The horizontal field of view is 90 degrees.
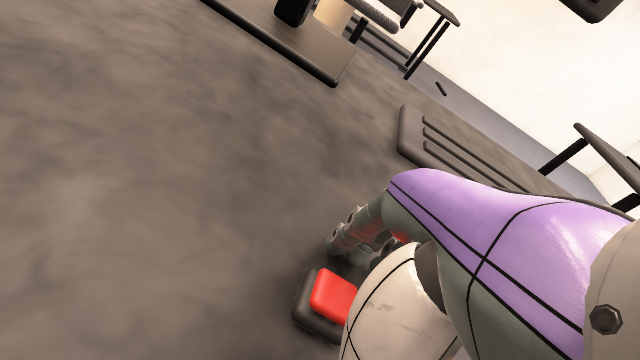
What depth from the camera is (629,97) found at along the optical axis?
4429 millimetres

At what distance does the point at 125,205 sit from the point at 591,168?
656.1 cm

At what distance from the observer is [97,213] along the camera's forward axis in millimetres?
160

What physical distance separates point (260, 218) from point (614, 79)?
5934 millimetres

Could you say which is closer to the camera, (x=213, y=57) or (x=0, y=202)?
(x=0, y=202)

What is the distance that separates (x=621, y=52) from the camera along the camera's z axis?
4.179 metres

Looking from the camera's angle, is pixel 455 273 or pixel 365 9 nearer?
pixel 455 273

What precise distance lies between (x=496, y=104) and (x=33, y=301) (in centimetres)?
564.1

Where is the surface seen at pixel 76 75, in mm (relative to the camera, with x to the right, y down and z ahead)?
(-162, -69, 214)

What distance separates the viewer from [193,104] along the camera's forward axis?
25.4 cm

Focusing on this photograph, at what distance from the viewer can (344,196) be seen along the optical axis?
0.893 feet

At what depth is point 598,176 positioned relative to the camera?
4.958 metres

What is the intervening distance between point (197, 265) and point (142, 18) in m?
0.258

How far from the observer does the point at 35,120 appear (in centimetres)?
17.7

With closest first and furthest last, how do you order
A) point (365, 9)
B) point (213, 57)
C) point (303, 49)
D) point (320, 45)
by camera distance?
1. point (213, 57)
2. point (303, 49)
3. point (320, 45)
4. point (365, 9)

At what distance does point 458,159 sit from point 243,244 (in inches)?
12.87

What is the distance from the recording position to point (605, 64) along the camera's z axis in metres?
4.290

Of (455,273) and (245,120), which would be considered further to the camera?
(245,120)

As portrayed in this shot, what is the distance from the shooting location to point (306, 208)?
0.783ft

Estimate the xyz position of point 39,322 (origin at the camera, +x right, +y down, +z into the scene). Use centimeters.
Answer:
(-10.6, 5.4, 12.2)

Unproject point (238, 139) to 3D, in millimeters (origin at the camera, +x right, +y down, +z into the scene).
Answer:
(-64, -32, 253)

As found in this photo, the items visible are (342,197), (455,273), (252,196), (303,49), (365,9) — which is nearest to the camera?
(455,273)
